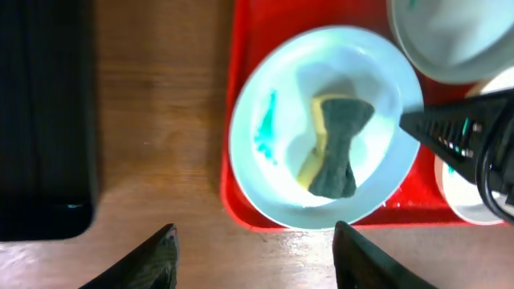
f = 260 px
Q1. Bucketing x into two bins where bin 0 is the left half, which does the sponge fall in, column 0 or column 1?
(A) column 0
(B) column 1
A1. B

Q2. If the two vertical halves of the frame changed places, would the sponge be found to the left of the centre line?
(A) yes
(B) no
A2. A

